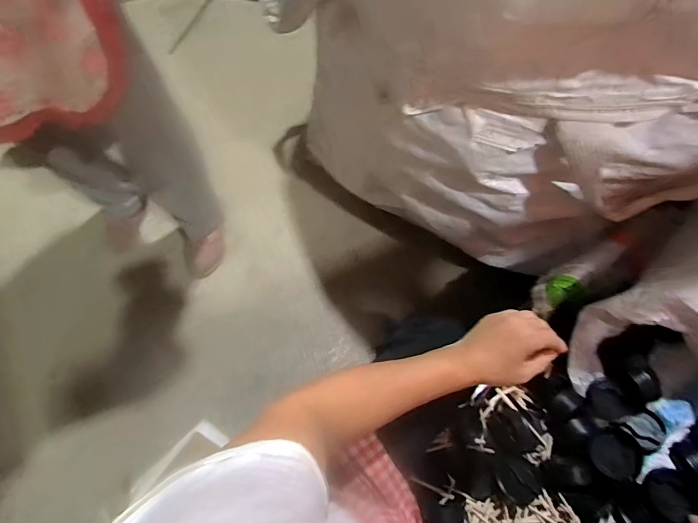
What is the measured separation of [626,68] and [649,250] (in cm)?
46.1

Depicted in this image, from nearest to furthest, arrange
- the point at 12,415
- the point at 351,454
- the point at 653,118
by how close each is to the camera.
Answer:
1. the point at 351,454
2. the point at 653,118
3. the point at 12,415

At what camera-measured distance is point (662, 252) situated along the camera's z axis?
807 millimetres

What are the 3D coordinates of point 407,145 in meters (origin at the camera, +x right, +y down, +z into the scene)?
(0.105, -0.208, 0.720)

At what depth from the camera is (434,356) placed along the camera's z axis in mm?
436

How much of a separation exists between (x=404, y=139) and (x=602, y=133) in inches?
11.79

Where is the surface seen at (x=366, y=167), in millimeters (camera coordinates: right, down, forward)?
(38, -212, 906)

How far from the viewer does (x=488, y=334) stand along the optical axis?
0.446m

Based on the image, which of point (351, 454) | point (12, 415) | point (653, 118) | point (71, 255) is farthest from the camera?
point (71, 255)

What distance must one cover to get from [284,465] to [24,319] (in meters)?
0.882

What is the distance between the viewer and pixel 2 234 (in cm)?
103.3

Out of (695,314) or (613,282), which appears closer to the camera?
(695,314)

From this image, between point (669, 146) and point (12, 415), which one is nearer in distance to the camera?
point (669, 146)

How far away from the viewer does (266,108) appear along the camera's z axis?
128.4 cm

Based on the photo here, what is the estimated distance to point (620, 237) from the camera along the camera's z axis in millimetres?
828

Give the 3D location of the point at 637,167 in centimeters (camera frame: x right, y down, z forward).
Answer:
(45.7, -14.9, 64.0)

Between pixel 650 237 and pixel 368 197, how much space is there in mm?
605

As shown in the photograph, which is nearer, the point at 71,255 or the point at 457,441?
the point at 457,441

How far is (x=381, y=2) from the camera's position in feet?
1.984

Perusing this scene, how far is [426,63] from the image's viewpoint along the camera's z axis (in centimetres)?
59.7

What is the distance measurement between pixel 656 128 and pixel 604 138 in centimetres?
7.0

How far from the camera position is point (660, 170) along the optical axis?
2.107ft

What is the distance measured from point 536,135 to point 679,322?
1.152 feet
